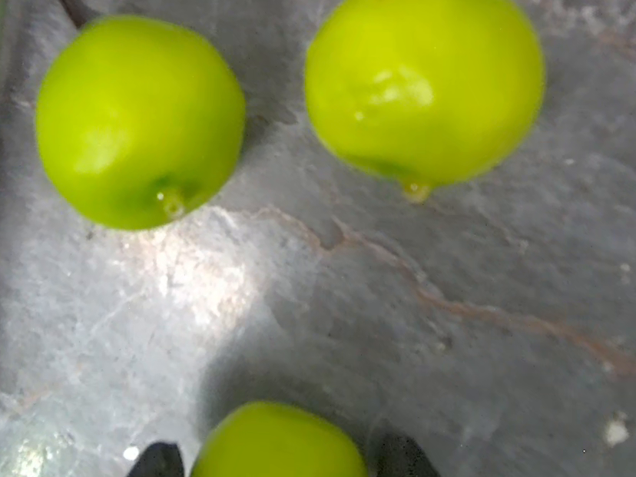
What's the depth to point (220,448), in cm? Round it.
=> 9
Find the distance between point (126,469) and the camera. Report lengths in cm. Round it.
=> 12
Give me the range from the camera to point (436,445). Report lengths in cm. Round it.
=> 10
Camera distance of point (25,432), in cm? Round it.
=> 12
